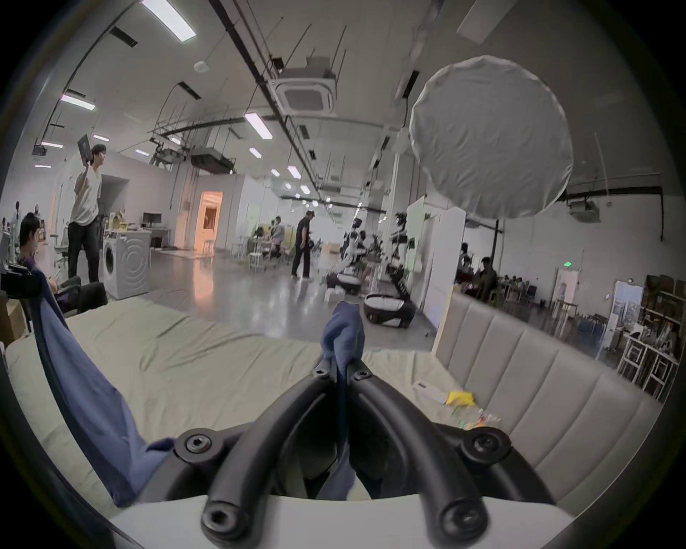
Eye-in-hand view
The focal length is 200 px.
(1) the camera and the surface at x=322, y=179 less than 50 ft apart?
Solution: Yes
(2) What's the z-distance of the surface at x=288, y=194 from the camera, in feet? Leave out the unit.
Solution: 23.7
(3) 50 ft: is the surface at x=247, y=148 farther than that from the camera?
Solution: No
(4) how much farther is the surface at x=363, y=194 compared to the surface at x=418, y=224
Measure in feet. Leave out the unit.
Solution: 11.7
